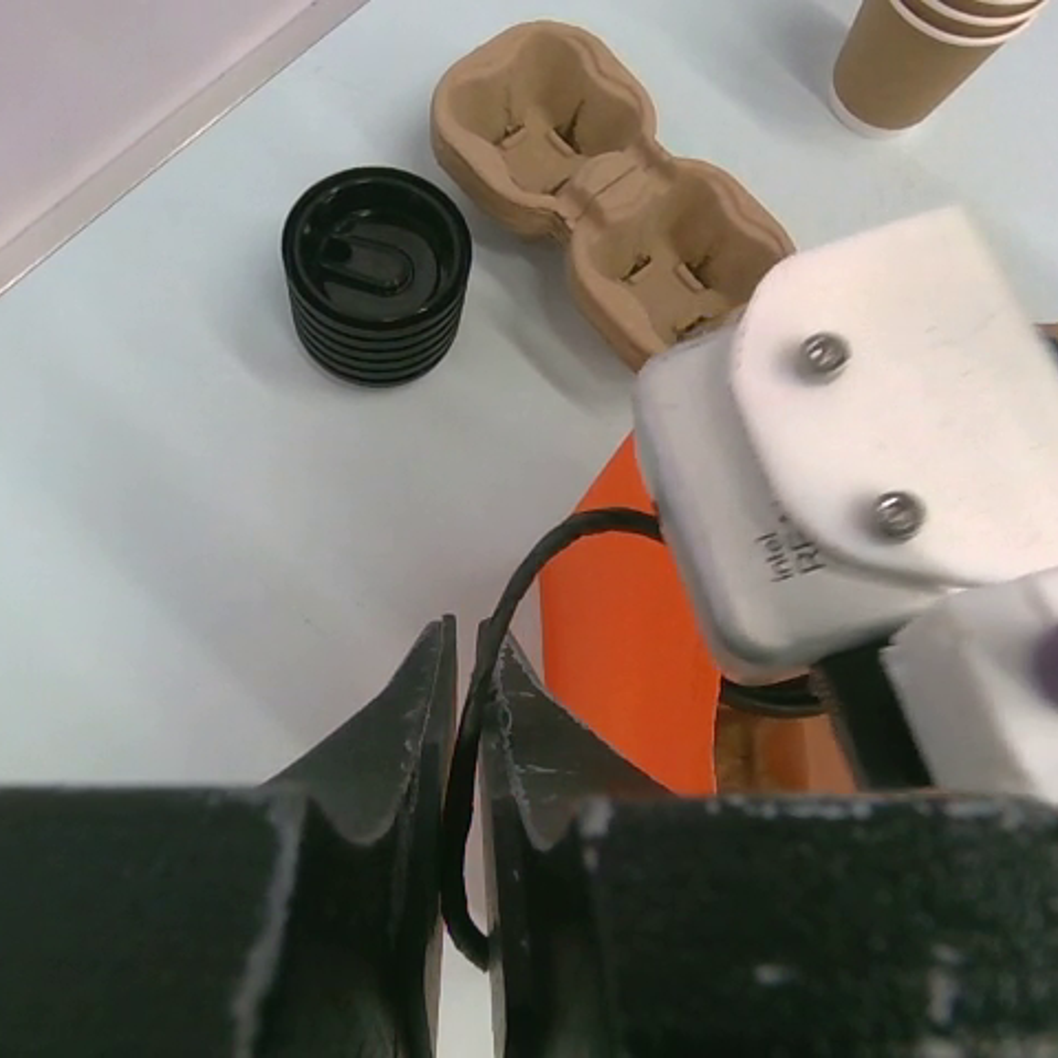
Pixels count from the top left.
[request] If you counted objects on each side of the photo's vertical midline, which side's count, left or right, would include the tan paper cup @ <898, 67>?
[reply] right
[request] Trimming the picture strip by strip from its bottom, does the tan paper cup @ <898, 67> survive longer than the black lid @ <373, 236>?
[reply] yes
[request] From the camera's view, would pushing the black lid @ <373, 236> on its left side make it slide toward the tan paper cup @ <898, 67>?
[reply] yes
